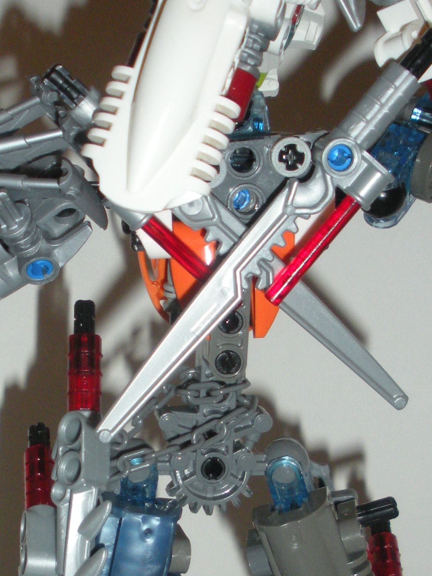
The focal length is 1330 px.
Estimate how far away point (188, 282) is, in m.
0.262
